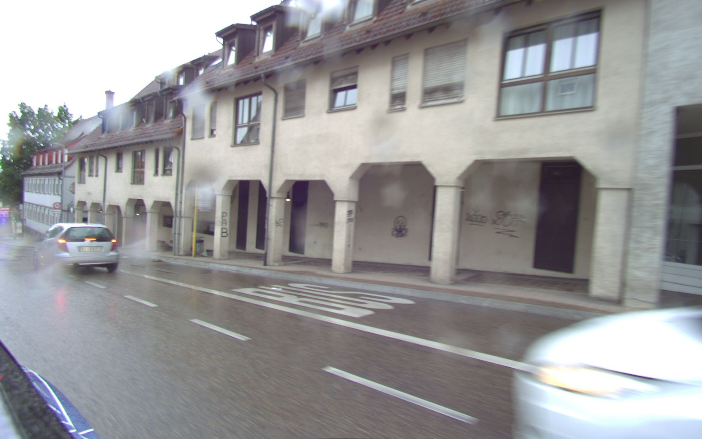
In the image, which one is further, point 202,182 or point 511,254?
point 202,182

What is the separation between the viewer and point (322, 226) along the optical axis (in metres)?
16.0

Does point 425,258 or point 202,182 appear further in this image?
point 202,182

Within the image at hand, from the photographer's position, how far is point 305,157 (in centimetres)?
1241

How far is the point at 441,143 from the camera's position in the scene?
9.19 meters

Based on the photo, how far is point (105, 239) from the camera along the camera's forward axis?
11201 mm

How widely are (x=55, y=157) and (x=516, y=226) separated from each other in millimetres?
42753

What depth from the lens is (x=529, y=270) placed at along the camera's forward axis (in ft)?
34.8

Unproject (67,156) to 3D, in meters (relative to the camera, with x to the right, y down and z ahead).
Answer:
(-22.25, -4.85, 29.24)

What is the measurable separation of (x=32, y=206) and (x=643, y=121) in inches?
2067

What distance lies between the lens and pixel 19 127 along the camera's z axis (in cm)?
4797

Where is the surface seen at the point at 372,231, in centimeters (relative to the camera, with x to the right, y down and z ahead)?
(105, 48, 1426)

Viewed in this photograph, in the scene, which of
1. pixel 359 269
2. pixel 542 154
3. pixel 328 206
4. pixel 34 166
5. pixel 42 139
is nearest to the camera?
pixel 542 154

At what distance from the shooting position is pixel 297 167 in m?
12.7

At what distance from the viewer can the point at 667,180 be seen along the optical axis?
623cm

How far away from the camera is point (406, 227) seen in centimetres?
1333

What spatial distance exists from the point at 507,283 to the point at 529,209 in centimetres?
261

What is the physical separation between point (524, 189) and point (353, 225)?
5.18m

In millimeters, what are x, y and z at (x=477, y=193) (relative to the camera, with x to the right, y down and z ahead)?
(4217, -755, 11631)

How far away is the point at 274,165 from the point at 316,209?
3.41 m

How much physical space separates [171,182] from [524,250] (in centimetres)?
1662

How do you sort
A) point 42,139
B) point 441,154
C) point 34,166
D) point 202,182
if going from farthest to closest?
point 42,139
point 34,166
point 202,182
point 441,154

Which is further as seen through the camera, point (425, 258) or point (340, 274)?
point (425, 258)
